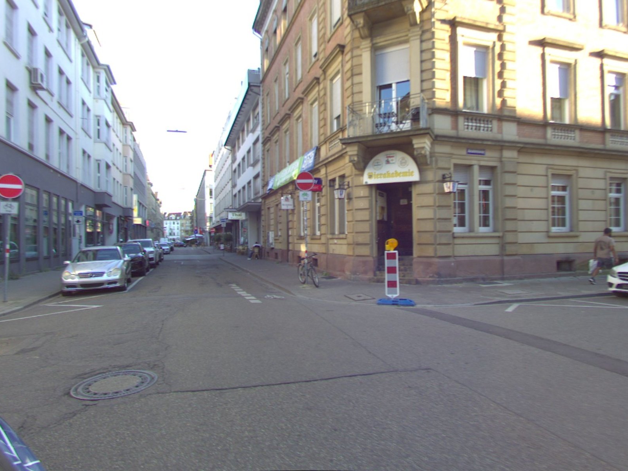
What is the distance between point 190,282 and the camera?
14464 mm

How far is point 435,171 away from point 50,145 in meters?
19.2

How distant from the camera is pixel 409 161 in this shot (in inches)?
478

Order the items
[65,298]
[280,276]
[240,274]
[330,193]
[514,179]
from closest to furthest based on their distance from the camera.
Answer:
[65,298] → [514,179] → [330,193] → [280,276] → [240,274]

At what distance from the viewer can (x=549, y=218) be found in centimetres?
1362

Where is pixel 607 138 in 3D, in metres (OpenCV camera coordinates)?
(10.81, -3.46, 14.52)

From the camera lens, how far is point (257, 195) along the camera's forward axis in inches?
1243

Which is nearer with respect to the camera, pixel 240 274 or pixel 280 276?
pixel 280 276

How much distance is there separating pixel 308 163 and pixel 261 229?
1206cm

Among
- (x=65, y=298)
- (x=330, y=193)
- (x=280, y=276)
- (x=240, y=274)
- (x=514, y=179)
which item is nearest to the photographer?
(x=65, y=298)

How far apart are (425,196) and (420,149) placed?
59.7 inches

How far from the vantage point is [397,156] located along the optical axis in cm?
1230

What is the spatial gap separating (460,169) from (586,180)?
17.4 feet

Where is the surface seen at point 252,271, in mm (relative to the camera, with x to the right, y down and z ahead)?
(-3107, 1769, 19674)

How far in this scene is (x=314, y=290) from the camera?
11.9 metres

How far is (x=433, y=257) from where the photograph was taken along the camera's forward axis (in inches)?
474

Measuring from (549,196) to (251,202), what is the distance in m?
23.9

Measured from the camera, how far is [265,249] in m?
27.6

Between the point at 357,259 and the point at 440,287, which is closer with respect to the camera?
the point at 440,287

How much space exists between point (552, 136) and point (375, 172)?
6.54 meters

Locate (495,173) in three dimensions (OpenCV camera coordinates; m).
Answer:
(6.03, -1.99, 13.04)

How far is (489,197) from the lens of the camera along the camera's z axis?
1607 cm

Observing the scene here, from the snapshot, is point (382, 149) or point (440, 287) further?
point (382, 149)
